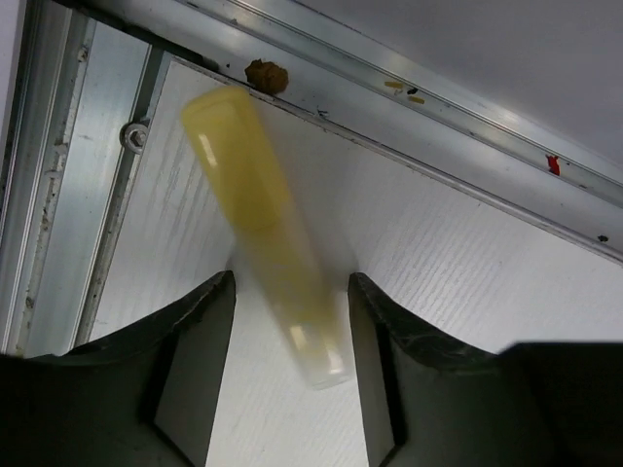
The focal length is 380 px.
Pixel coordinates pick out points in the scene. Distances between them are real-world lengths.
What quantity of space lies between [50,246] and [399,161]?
0.478 feet

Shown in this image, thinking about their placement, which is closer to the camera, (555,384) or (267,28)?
(555,384)

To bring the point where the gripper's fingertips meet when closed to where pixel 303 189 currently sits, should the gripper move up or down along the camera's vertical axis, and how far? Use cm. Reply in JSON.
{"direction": "up", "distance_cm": 3.4}

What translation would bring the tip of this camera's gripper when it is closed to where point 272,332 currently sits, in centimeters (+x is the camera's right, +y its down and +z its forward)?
(-0.8, 2.3, 1.0)

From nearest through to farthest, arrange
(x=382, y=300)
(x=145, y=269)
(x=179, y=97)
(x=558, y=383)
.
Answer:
(x=558, y=383) < (x=382, y=300) < (x=179, y=97) < (x=145, y=269)

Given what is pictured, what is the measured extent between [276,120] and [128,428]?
103 millimetres

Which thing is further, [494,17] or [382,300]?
[494,17]

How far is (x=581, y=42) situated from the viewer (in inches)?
5.81

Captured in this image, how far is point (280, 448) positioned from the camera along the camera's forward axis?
18.0 cm

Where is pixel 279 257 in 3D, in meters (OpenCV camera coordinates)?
(-0.009, 0.008, 0.146)

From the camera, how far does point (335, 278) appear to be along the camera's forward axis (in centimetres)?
15.2

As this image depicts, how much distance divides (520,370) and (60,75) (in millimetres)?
169

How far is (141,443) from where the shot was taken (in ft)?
0.232

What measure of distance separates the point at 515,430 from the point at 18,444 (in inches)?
2.10

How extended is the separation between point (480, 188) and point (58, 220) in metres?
0.171

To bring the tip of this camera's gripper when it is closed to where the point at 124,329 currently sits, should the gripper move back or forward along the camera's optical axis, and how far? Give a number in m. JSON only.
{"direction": "back", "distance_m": 0.060}

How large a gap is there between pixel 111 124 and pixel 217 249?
0.204 feet

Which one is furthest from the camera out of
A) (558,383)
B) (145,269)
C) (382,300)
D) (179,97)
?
(145,269)

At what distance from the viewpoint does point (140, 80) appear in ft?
0.459

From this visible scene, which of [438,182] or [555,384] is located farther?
[438,182]

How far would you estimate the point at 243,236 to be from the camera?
0.475ft

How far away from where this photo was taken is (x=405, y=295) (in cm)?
15.3

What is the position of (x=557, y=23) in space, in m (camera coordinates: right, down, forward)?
(0.098, -0.082, 0.146)

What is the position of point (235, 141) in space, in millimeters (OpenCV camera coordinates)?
(-24, -33, 132)

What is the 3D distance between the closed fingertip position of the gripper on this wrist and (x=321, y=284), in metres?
0.013

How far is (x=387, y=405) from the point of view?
0.239 feet

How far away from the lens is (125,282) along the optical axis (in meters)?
0.154
